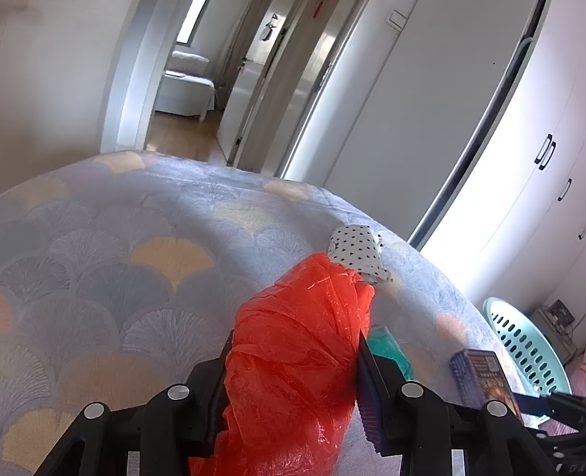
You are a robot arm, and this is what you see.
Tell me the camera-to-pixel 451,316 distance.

278 mm.

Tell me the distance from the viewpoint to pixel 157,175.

271 mm.

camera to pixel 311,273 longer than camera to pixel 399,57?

No.

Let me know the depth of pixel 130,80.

1647 mm.

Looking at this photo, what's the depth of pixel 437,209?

709 mm.

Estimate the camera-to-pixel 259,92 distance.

2124 mm.

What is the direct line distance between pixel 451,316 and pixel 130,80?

2290 mm.

